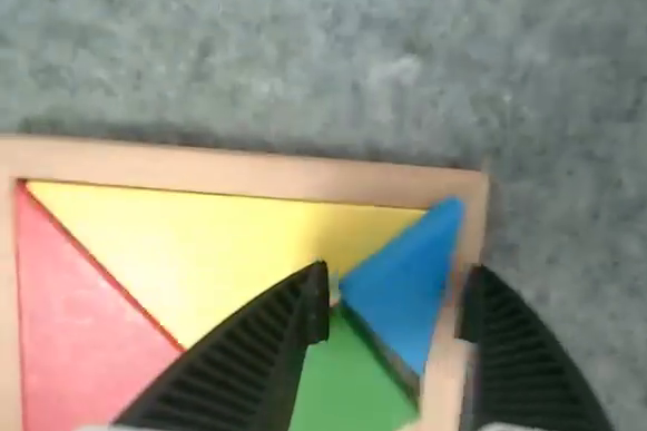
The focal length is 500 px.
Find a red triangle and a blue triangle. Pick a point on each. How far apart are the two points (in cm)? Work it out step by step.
Red triangle: at (92, 348), depth ≈ 12.9 cm
Blue triangle: at (394, 290), depth ≈ 12.2 cm
Gap across the image ≈ 7.8 cm
Depth gap = 12.9 - 12.2 = 0.7 cm
Straight-line distance = sqrt(gap across the image^2 + depth gap^2) = sqrt(7.8^2 + 0.7^2) = 7.8 cm
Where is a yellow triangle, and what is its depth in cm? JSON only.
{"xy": [194, 255], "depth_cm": 12.6}
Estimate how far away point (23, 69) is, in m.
0.129
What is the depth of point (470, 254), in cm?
12.6
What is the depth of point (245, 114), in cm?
12.9
